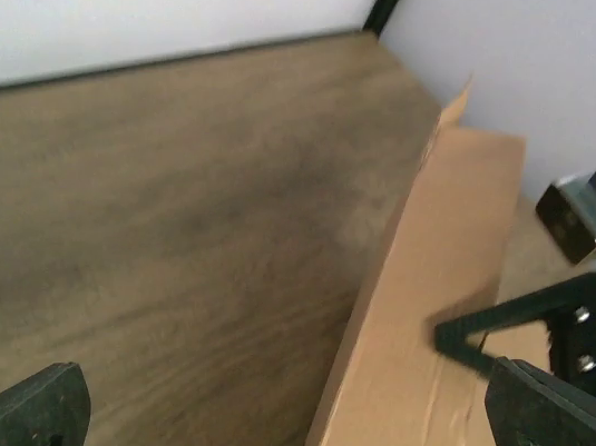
**Question:** Quick one: depth of pixel (216, 68)?
[A] 86 cm
[B] 123 cm
[C] 43 cm
[D] 61 cm
**Answer:** [D] 61 cm

**Question:** Estimate how far from the lens pixel (23, 331) is.
[A] 71 cm
[B] 17 cm
[C] 35 cm
[D] 9 cm
**Answer:** [C] 35 cm

**Question:** What's the spatial distance between pixel (3, 375) and pixel (216, 68)?
[A] 11 cm
[B] 6 cm
[C] 22 cm
[D] 45 cm
**Answer:** [D] 45 cm

**Question:** Report the depth difference of pixel (319, 76) with respect to pixel (3, 375).
[A] 17 cm
[B] 67 cm
[C] 34 cm
**Answer:** [C] 34 cm

